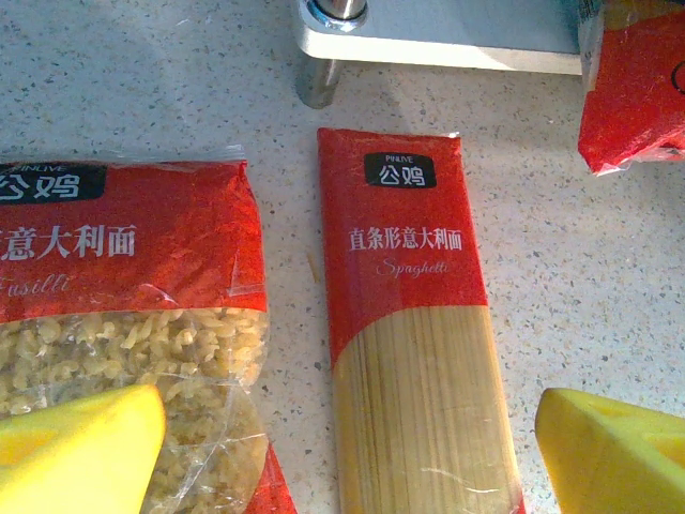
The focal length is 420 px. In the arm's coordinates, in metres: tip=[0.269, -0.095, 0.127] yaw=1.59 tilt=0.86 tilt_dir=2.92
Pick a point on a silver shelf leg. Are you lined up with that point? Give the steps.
Silver shelf leg: pixel (321, 75)
Going straight down, the gripper lands at: (284, 408)
Offset right in the image ≈ 0.006 m
Offset up in the image ≈ 0.176 m
Image right, in the arm's axes = (cos(yaw), sin(yaw)) = (cos(1.59), sin(1.59)) = (-0.019, 1.000)
Image up, in the arm's axes = (-sin(yaw), cos(yaw)) = (-1.000, -0.019)
Move = offset right × image right + offset up × image up = 0.006 × (-0.019, 1.000) + 0.176 × (-1.000, -0.019) = (-0.176, 0.003) m
New position = tip + move = (0.269, -0.095) + (-0.176, 0.003) = (0.093, -0.092) m
Length of the move = √((-0.176)² + 0.003²) = 0.176 m
Lined up (within 0.02 m)? 0.176 ≥ 0.02, so no
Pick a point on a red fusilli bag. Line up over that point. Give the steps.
Red fusilli bag: pixel (118, 278)
Going straight down, the gripper lands at: (284, 408)
Offset right in the image ≈ -0.069 m
Offset up in the image ≈ 0.044 m
Image right, in the arm's axes = (cos(yaw), sin(yaw)) = (cos(1.59), sin(1.59)) = (-0.019, 1.000)
Image up, in the arm's axes = (-sin(yaw), cos(yaw)) = (-1.000, -0.019)
Move = offset right × image right + offset up × image up = -0.069 × (-0.019, 1.000) + 0.044 × (-1.000, -0.019) = (-0.043, -0.070) m
New position = tip + move = (0.269, -0.095) + (-0.043, -0.070) = (0.226, -0.165) m
Length of the move = √((-0.043)² + (-0.070)²) = 0.082 m
Lined up before the move (within 0.02 m)? 0.082 ≥ 0.02, so no
